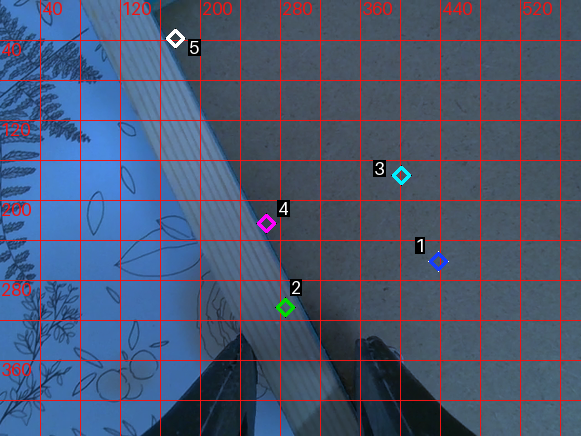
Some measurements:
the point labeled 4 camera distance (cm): 11
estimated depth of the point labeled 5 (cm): 12
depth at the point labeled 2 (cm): 9
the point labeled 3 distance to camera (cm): 11
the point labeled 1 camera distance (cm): 11
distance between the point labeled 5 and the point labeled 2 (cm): 8
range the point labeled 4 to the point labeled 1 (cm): 5
